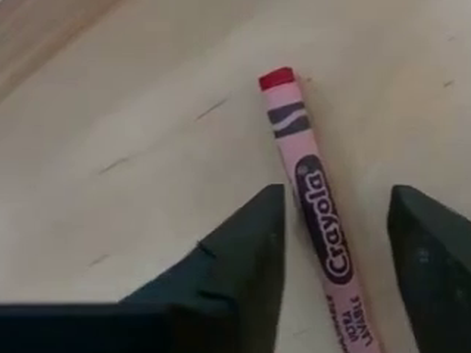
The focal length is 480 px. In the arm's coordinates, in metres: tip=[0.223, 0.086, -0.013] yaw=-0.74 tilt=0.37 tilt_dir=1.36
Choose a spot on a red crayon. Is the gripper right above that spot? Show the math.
Red crayon: at (320, 208)
Where the gripper would land: (341, 206)
Gap right in the picture ≈ -0.003 m
Gap up in the picture ≈ 0.001 m
Picture right, in the arm's axes = (cos(yaw), sin(yaw)) = (cos(-0.74), sin(-0.74)) = (0.738, -0.674)
Picture up, in the arm's axes = (-sin(yaw), cos(yaw)) = (0.674, 0.738)
Move = gap right × picture right + gap up × picture up = -0.003 × (0.738, -0.674) + 0.001 × (0.674, 0.738) = (-0.002, 0.003) m
New position = tip + move = (0.223, 0.086) + (-0.002, 0.003) = (0.221, 0.089) m
Distance to move = √((-0.002)² + 0.003²) = 0.004 m
Lined up (within 0.02 m)? 0.004 < 0.02, so yes
